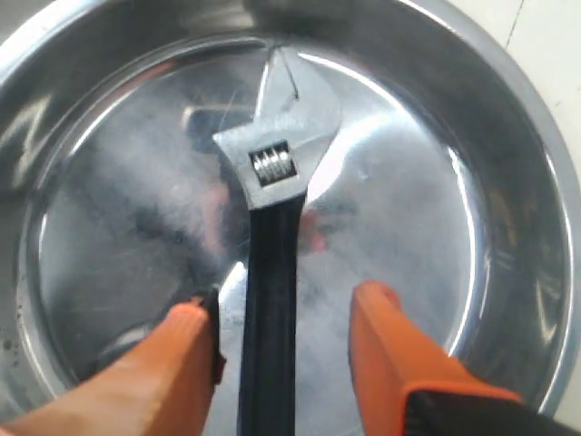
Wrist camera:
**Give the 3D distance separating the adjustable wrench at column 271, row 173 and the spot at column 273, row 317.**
~6 centimetres

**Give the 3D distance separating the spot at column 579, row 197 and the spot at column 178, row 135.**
~15 centimetres

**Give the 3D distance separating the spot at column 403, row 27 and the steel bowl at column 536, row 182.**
~7 centimetres

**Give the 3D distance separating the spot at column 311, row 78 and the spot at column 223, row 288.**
~9 centimetres

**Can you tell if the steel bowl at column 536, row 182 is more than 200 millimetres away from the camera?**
no

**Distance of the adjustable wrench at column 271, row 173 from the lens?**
Close to 18 centimetres.

